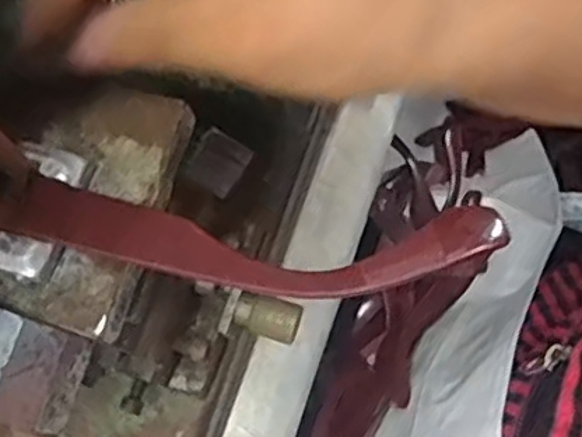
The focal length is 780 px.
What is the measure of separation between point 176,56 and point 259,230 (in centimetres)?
18.2

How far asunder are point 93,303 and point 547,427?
16.6cm

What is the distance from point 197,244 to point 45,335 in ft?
0.182

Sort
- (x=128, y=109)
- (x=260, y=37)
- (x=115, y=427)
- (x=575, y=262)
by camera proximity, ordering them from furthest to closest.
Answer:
(x=575, y=262) > (x=115, y=427) > (x=128, y=109) > (x=260, y=37)

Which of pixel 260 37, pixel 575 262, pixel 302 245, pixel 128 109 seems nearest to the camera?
pixel 260 37

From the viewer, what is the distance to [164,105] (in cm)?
25.6

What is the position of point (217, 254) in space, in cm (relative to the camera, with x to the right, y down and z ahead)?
(-2.1, 1.0, 22.1)

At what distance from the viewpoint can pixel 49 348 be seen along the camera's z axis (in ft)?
0.767

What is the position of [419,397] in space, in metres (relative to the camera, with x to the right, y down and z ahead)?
(0.085, 0.118, 0.518)

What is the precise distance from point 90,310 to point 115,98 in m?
0.070

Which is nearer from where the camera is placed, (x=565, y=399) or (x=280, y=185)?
(x=565, y=399)

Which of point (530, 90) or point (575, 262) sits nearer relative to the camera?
point (530, 90)

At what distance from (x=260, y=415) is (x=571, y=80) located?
24.2 cm

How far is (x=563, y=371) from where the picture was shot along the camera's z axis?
28.5 cm

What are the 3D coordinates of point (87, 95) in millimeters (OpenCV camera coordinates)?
(-66, -40, 251)

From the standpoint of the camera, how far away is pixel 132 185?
248 millimetres

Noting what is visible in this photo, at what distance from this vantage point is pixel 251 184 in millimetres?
401

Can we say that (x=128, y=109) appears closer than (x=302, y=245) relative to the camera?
Yes

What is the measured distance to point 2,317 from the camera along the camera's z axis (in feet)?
0.755

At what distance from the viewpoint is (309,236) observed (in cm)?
45.9

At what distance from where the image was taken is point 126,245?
228 millimetres

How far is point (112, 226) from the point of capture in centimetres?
23.1

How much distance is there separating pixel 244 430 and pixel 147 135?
21.6 centimetres
